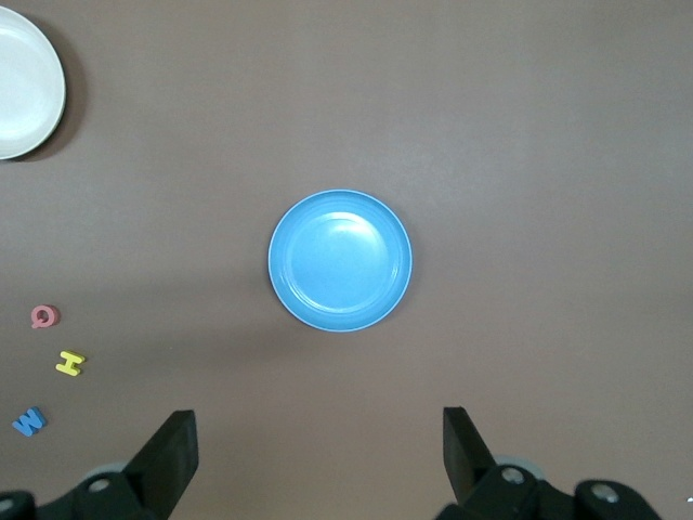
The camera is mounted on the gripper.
how far forward must the claw go to be level with the blue plate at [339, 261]
(in cm) Answer in JSON.

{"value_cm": 43.7}

How much do I need to move up or down, in my own frame, to center the gripper on the blue plate? (in cm) Answer in JSON. Use signs: + is up.

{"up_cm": 1.0}

